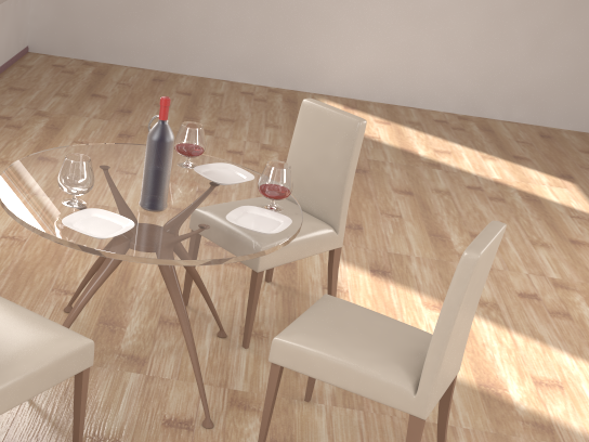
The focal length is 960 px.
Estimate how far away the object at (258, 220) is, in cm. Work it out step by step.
Edge pixels: (229, 212), (287, 227)
Real size ≈ 22.7 cm
Size in the image = √((287 - 229)² + (227 - 212)²) = 60 px
Distance = focal length × real size / size in the image = 960 × 22.7 / 60 = 363.2 cm
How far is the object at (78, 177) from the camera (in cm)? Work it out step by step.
Edge pixels: (76, 152), (76, 208)
Real size ≈ 20.8 cm
Size in the image = 208 - 152 = 56 px
Distance = focal length × real size / size in the image = 960 × 20.8 / 56 = 356.6 cm
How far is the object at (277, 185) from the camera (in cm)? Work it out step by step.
Edge pixels: (275, 160), (275, 210)
Real size ≈ 19.7 cm
Size in the image = 210 - 160 = 50 px
Distance = focal length × real size / size in the image = 960 × 19.7 / 50 = 378.2 cm
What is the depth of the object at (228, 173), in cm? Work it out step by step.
Edge pixels: (197, 173), (252, 173)
Real size ≈ 23.5 cm
Size in the image = 252 - 197 = 55 px
Distance = focal length × real size / size in the image = 960 × 23.5 / 55 = 410.2 cm
